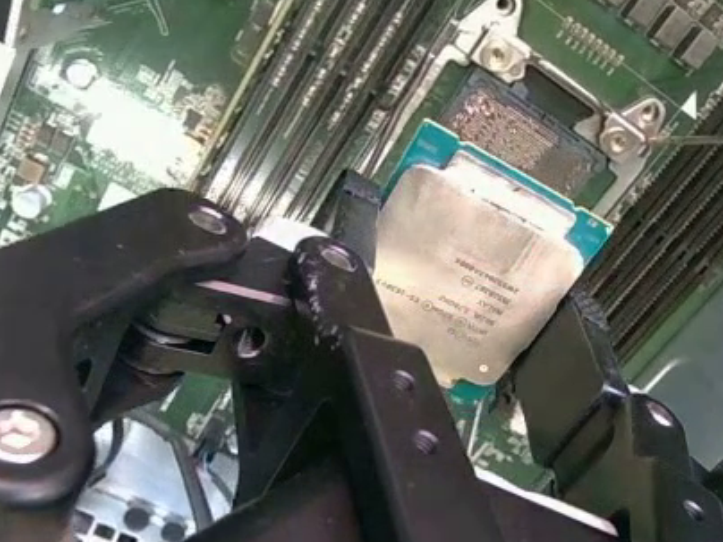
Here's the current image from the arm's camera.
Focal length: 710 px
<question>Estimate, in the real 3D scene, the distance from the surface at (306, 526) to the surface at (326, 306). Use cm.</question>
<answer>3.6 cm</answer>
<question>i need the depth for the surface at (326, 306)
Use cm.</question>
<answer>Around 10.0 cm.</answer>
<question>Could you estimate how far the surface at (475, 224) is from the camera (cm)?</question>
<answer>Its depth is about 14.1 cm.</answer>
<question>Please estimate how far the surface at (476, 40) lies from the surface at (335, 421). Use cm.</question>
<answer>They're about 15.3 cm apart.</answer>
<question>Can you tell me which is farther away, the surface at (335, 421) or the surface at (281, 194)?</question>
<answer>Probably the surface at (281, 194).</answer>
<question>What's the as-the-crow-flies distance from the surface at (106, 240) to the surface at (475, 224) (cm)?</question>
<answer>About 7.3 cm apart.</answer>
